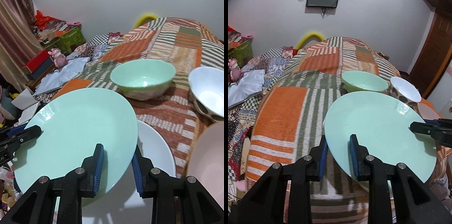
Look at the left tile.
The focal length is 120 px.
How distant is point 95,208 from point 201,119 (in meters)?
0.232

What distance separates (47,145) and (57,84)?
25.87 inches

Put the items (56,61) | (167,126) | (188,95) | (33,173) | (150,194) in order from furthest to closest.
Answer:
(56,61)
(188,95)
(167,126)
(33,173)
(150,194)

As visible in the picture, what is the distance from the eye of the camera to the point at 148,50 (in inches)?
15.77

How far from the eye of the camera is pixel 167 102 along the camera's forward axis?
0.728ft

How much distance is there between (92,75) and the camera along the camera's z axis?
1.287ft

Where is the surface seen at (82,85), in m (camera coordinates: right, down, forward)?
(-0.095, -0.087, 0.379)

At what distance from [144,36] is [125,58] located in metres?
0.191

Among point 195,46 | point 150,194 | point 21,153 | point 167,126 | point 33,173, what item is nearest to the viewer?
point 150,194

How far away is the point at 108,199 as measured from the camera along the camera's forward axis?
0.142 meters

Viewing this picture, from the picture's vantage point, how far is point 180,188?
0.195 feet

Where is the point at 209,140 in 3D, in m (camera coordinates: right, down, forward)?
(0.128, 0.035, 0.118)

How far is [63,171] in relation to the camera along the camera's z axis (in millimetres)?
122

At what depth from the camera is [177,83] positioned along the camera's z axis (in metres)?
0.250

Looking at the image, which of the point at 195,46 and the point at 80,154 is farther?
the point at 195,46

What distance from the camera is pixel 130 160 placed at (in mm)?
96

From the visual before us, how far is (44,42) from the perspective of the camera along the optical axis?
52.08 inches

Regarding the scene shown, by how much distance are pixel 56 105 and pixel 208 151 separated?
248mm

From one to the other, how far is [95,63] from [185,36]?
0.412 metres

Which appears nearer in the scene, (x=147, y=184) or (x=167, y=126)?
(x=147, y=184)

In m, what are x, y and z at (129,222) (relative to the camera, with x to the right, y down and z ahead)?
(0.022, 0.145, 0.108)

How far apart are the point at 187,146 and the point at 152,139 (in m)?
0.060

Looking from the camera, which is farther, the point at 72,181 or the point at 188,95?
the point at 188,95
